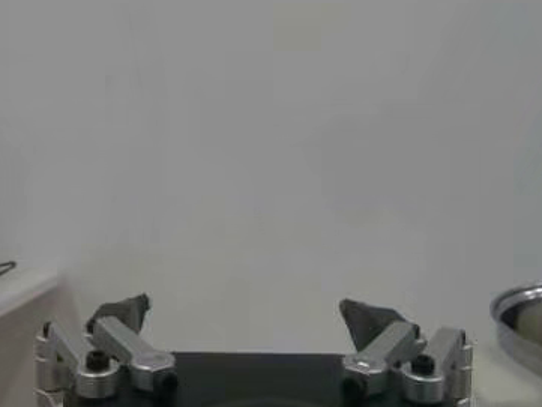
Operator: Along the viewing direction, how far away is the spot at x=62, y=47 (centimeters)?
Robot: 64.9
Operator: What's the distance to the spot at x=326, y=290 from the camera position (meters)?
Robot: 0.667
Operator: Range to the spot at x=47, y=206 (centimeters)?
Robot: 66.8
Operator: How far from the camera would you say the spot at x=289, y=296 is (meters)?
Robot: 0.669
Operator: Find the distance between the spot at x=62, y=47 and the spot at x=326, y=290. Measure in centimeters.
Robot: 48.8
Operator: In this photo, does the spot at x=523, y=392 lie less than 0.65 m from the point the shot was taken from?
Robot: yep
